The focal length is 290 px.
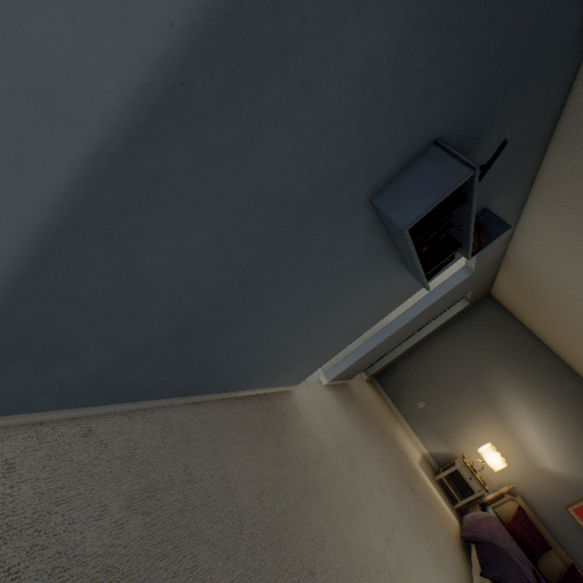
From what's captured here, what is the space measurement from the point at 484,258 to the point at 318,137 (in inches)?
107

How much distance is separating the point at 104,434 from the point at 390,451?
3556 millimetres

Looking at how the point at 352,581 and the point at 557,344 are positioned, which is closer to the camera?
the point at 352,581

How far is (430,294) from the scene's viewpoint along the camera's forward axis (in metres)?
3.22

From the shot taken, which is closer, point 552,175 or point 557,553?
point 552,175

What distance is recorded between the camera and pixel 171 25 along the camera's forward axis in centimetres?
49

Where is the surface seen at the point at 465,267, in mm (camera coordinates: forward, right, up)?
(3117, 1856, 258)

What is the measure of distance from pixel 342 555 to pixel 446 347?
155 inches

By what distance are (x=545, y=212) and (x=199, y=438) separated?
9.07ft

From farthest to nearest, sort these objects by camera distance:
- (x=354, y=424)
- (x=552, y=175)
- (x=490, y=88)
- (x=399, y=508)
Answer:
(x=354, y=424) > (x=399, y=508) > (x=552, y=175) > (x=490, y=88)

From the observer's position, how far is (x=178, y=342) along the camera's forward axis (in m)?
1.24

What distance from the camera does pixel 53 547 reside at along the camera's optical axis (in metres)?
0.96

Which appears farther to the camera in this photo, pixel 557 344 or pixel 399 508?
pixel 557 344

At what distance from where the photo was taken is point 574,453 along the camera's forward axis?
3971 millimetres

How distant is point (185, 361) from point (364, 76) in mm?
1291

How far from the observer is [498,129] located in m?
1.25

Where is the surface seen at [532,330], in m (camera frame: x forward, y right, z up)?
(4.38, 3.62, -0.58)

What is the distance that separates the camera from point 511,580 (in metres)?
2.67

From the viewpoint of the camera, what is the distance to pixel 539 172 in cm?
183

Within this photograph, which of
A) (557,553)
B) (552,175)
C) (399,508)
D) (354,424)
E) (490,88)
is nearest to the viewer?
(490,88)

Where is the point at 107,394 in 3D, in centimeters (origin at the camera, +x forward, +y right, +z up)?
(126, -80, -45)

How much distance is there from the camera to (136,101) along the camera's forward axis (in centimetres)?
55

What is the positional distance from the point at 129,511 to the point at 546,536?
5.38 metres
